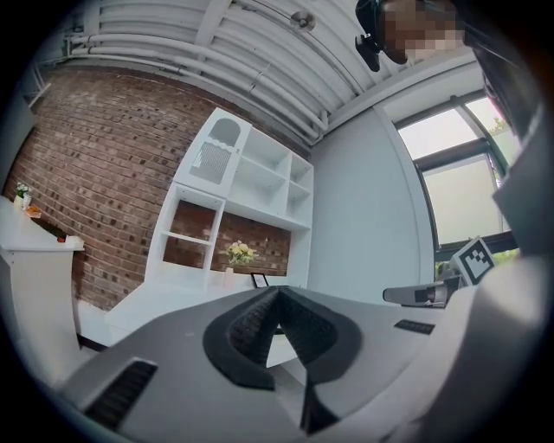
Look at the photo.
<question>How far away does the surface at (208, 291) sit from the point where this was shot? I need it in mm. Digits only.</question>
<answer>569</answer>
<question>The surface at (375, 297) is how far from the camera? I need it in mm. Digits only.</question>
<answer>743</answer>
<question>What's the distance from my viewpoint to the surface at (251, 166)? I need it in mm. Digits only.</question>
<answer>865</answer>
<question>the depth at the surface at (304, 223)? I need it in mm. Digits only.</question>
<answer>981</answer>
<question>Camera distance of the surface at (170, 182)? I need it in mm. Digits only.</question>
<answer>758</answer>
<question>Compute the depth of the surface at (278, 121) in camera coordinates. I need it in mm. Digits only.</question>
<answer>1358</answer>
